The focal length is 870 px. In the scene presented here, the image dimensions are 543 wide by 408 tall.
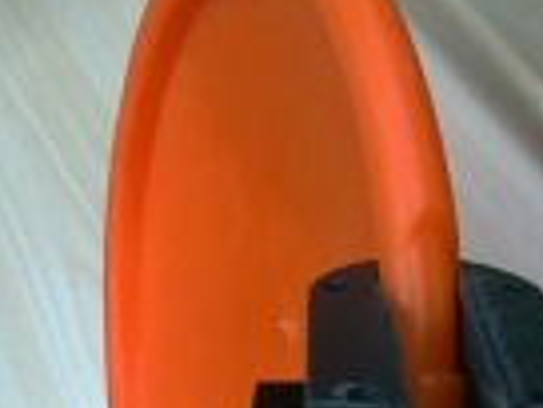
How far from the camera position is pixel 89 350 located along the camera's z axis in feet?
0.914

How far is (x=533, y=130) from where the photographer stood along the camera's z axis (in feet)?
0.838

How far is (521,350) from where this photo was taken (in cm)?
7.9

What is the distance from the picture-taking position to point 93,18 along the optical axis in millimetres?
343

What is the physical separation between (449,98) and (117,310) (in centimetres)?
11.9

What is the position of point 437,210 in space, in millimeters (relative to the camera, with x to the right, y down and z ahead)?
(18, 1, 95)

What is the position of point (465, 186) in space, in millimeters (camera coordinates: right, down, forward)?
(58, -5, 255)

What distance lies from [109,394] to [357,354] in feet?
0.584

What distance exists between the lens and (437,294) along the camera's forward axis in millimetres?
92

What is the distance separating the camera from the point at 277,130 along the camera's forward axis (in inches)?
7.70

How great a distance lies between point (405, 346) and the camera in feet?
0.297

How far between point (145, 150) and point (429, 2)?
111 millimetres

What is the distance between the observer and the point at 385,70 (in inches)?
4.12

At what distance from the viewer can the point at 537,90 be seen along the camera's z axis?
0.260 meters

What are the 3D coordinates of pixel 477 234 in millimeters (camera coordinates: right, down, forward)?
(60, 9, 248)

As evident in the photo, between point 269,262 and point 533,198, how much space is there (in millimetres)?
88

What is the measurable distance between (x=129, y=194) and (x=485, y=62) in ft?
0.383
